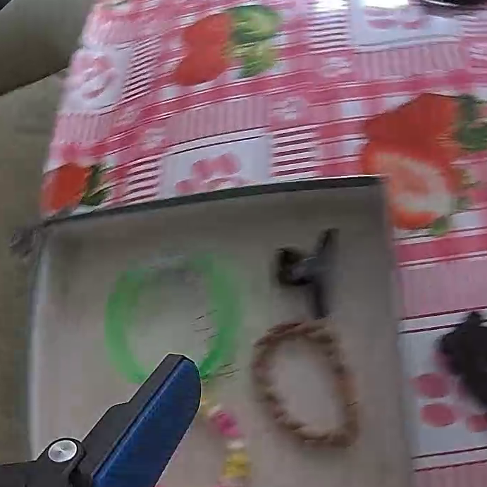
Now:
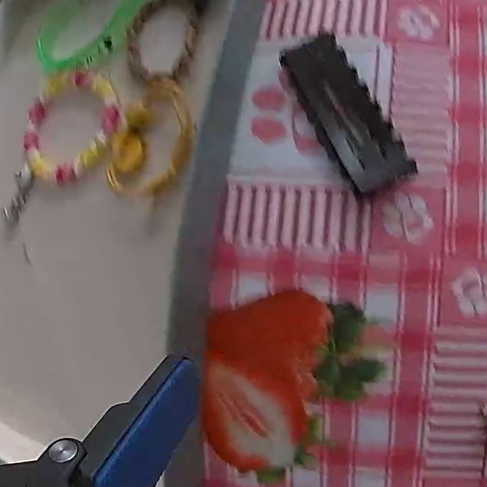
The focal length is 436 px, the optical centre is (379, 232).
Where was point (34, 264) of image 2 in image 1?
out of view
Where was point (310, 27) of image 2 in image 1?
[447, 301]
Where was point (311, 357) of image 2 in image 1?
out of view
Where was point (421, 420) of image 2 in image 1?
out of view
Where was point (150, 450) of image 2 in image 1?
on the gripper
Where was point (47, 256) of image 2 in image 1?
out of view
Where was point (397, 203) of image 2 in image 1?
out of view
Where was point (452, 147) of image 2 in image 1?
out of view
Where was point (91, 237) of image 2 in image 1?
out of view
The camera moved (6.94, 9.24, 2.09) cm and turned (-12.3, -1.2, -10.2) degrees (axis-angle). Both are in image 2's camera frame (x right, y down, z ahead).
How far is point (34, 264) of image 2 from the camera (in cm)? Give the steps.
In image 1: out of view, so can't triangulate
Depth: about 17.7 cm
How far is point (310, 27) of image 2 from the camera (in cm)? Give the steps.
In image 1: (447, 301)
Lens distortion: too large to triangulate
Depth: about 19.1 cm
